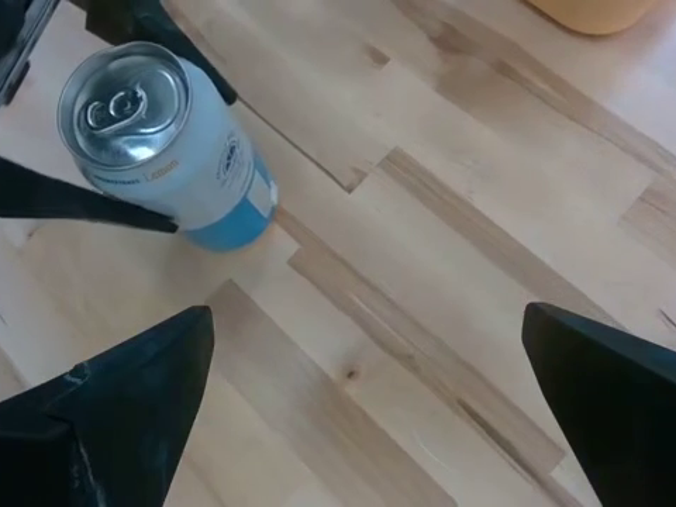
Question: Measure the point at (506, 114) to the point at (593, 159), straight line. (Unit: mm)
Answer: 58 millimetres

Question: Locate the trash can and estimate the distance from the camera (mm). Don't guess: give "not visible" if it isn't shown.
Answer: not visible

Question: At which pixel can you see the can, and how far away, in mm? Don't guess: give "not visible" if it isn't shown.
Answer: (164, 141), 180 millimetres

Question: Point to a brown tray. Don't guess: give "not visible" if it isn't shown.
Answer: not visible

